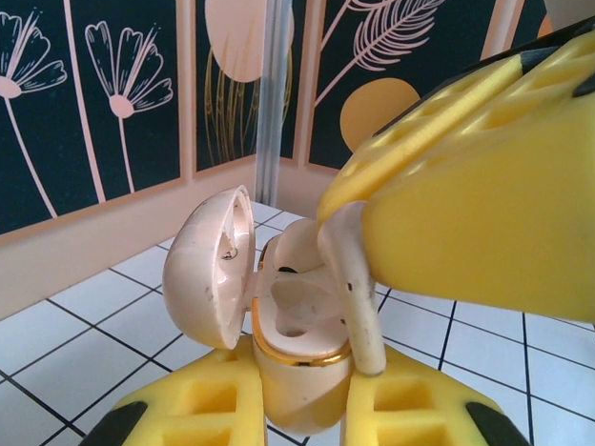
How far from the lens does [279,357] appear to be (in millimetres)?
75

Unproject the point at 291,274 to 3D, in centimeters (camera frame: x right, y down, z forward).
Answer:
(-0.2, 1.2, 9.1)

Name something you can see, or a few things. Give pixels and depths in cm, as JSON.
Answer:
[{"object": "charging case", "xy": [297, 375], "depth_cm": 7.5}]

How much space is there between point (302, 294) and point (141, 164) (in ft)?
1.906

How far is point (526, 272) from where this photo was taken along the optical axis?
0.054 m

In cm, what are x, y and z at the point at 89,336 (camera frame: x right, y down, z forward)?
(-25.6, 14.0, 45.7)

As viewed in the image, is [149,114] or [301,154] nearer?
[149,114]

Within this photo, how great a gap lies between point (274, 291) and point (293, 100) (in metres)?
0.817

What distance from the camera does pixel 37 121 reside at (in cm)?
44.3

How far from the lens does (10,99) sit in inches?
16.24

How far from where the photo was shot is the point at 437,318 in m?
0.564

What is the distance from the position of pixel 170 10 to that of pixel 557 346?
0.753 metres

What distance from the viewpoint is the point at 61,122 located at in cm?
46.8

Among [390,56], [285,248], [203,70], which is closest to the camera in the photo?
[285,248]

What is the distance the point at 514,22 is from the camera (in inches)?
24.80

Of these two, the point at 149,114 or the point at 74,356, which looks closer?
the point at 74,356

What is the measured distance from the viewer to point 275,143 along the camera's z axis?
89.4cm

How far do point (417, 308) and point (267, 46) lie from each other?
613mm
